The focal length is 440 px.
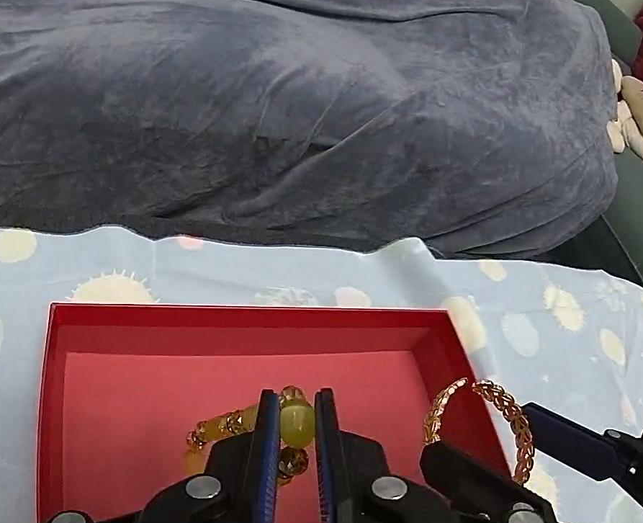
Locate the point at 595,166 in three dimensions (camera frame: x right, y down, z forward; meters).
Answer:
(0.736, -0.264, 1.010)

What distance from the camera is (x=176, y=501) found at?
0.225 ft

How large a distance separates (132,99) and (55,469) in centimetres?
58.5

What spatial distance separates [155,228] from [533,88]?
967mm

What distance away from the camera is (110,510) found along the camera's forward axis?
0.584ft

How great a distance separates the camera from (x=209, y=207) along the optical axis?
81.2 centimetres

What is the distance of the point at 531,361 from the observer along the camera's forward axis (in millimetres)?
358

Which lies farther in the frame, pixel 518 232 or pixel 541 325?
pixel 518 232

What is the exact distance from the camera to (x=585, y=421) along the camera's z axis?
0.33 m

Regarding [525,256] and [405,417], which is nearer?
[405,417]

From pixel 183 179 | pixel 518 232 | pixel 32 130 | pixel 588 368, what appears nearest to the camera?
pixel 588 368

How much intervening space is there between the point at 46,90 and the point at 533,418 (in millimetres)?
720

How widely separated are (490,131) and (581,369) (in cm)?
62.2

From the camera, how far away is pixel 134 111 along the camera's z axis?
0.62 metres

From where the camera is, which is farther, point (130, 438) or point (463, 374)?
point (463, 374)

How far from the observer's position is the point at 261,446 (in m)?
0.09

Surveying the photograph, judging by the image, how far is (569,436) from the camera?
160 mm

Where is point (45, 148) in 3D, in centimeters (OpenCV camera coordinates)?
(-44.2, -19.0, 60.0)

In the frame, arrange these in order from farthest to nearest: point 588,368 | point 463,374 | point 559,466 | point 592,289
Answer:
point 592,289
point 588,368
point 559,466
point 463,374

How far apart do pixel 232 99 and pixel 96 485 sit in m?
0.61

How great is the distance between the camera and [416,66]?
0.92 metres

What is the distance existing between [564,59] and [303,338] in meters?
1.22

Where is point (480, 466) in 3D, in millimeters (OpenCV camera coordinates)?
(53, 66, 127)
